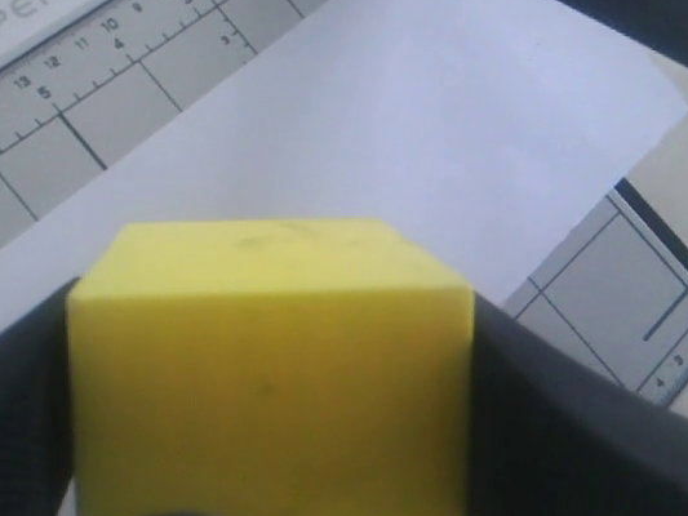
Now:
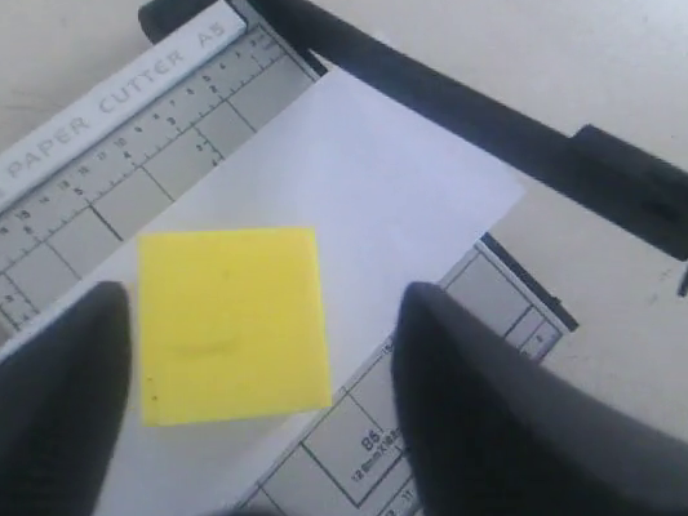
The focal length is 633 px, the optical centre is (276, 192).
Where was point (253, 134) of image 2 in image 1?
[299, 22]
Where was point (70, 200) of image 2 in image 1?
[30, 105]
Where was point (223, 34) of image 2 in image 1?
out of view
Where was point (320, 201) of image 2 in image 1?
[396, 129]
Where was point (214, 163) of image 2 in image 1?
[243, 61]
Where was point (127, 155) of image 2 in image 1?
[118, 44]
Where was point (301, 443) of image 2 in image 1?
hidden
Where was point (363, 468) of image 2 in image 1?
hidden
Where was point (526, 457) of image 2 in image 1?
on the gripper
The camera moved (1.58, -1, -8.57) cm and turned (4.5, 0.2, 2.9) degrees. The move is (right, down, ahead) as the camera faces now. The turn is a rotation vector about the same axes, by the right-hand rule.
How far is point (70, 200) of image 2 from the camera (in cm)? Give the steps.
Same point in image 1: (30, 105)
Lens distortion: small
Without the rotation = (30, 105) rotated by (-4.5, -0.2, -2.9) degrees = (26, 168)
Shift in x = 26 − 70 = -44 px
Pixels from centre = 26 − 276 = -250 px
Depth = (focal length × move right − pixels from centre × move ahead) ÷ shift = (633 × 1.58 − (-250) × (-8.57)) ÷ (-44) = (1000.14 − 2142.5) ÷ (-44) = -1142.36 ÷ (-44) = 26.0 cm
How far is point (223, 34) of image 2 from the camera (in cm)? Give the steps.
Same point in image 1: out of view, so can't triangulate
Depth by eye ≈ 28.8 cm
